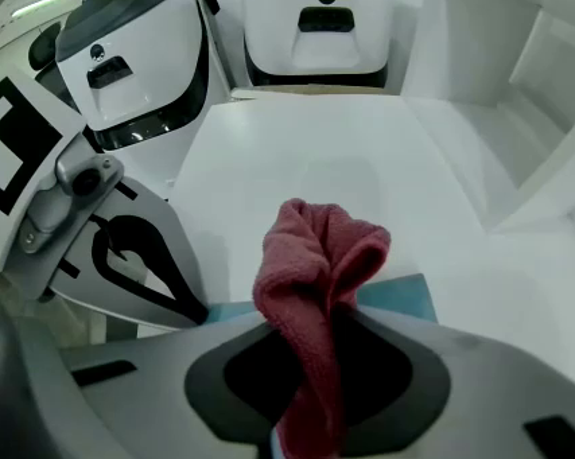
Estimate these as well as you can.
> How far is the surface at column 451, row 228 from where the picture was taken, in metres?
0.171 m
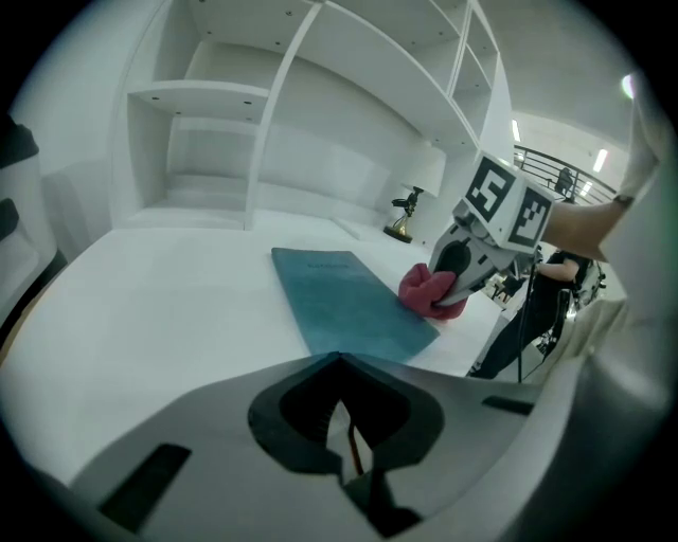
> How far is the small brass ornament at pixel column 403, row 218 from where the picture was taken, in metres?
0.608 m
